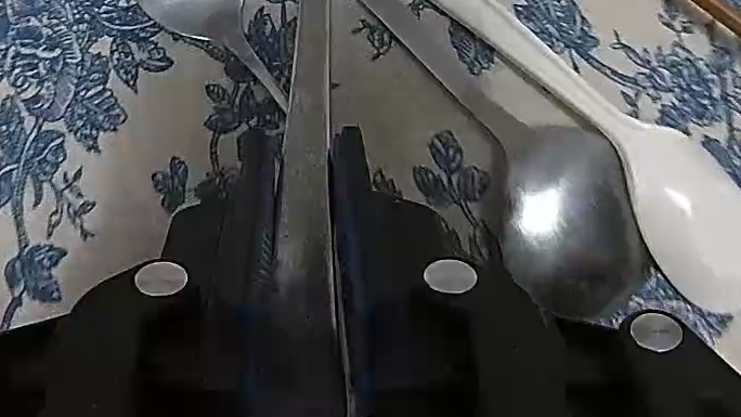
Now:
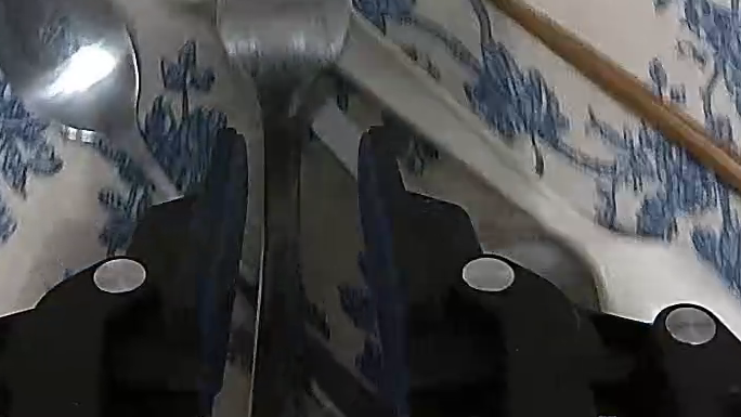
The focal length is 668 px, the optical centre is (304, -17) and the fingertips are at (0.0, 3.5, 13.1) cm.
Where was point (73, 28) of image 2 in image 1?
out of view
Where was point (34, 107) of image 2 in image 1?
[151, 10]
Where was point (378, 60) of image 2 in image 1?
out of view
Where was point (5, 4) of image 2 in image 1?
out of view
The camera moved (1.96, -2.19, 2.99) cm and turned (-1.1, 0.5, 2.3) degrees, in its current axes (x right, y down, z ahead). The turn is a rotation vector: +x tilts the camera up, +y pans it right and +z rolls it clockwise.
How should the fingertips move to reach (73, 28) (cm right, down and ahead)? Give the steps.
In image 1: out of view, so can't triangulate
Depth by eye ≈ 14.0 cm
Right of the camera ≈ -5.1 cm
Down from the camera ≈ 1.0 cm
From the fingertips = (right, down, depth) − fingertips = (-5.1, 1.0, 14.0) − (0.0, 3.5, 13.1) = (-5.1, -2.5, 0.9) cm
If I closed now, would that point be between the fingertips? no
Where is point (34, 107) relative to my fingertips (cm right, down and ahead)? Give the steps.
In image 1: (151, 10)
Lens distortion: too large to triangulate
Depth by eye ≈ 13.6 cm
Right of the camera ≈ -5.9 cm
Down from the camera ≈ 2.7 cm
From the fingertips = (right, down, depth) − fingertips = (-5.9, 2.7, 13.6) − (0.0, 3.5, 13.1) = (-5.9, -0.8, 0.5) cm
If I closed now, would that point be between the fingertips? no
